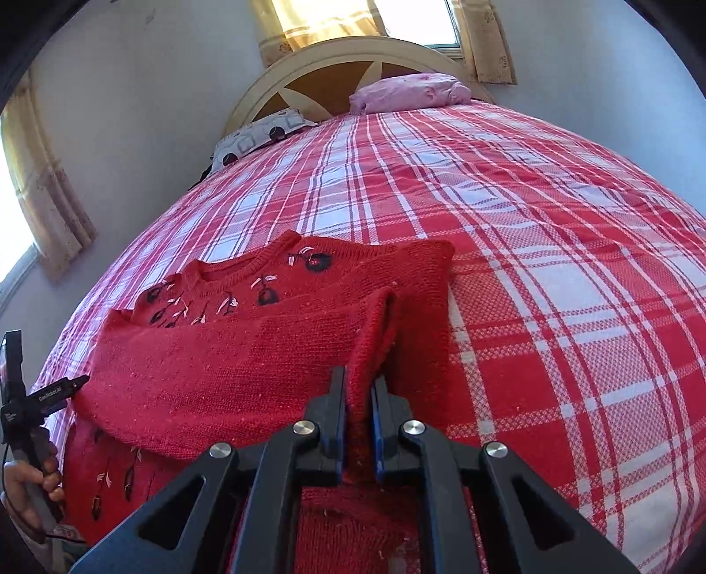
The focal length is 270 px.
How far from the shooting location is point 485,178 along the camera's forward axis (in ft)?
0.97

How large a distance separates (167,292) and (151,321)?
0.05 metres

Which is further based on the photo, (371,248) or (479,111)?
(479,111)

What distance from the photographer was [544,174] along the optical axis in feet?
0.92

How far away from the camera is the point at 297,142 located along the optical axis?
0.90 meters

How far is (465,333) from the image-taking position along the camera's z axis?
5.38 inches

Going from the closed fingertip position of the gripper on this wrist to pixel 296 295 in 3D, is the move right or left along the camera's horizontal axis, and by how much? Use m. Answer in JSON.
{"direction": "left", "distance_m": 0.045}

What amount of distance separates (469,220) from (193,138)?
85.31 inches

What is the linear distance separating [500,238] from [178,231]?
0.61 meters

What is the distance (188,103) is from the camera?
1.28 m

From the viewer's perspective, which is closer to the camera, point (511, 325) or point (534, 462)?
point (534, 462)

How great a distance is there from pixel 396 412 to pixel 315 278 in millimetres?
139

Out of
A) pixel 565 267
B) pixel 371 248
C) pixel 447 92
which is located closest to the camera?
pixel 565 267

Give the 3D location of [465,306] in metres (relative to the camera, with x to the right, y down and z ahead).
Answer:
(0.064, 0.001, 0.150)

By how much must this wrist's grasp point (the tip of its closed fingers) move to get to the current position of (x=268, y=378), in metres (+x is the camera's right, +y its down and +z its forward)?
(-0.047, 0.003, 0.006)

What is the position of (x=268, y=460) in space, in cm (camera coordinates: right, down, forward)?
(-2.3, 4.1, 6.0)

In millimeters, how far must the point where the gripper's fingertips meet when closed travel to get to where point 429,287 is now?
64

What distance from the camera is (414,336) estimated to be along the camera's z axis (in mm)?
132

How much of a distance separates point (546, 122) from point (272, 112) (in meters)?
1.57

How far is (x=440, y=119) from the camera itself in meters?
0.67

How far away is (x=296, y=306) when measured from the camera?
18.1cm

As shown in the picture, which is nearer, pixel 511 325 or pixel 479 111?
pixel 511 325

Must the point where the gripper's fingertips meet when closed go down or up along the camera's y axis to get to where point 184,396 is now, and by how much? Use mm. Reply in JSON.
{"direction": "down", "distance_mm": 23}

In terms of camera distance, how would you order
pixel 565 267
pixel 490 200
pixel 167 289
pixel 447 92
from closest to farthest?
pixel 565 267 < pixel 490 200 < pixel 167 289 < pixel 447 92

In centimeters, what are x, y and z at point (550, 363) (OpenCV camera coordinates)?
(9.7, 3.0, 10.9)

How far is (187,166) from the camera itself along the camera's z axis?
5.319 feet

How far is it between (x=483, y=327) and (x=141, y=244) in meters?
0.83
